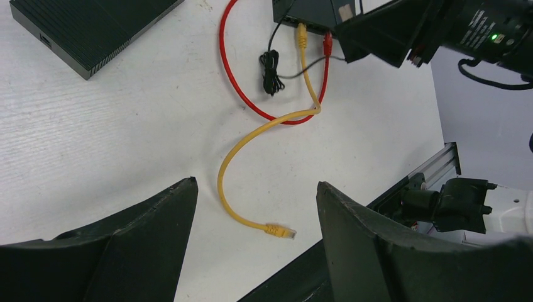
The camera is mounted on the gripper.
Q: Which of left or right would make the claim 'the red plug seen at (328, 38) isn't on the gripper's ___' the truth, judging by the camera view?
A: left
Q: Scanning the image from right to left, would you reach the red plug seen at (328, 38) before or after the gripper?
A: before
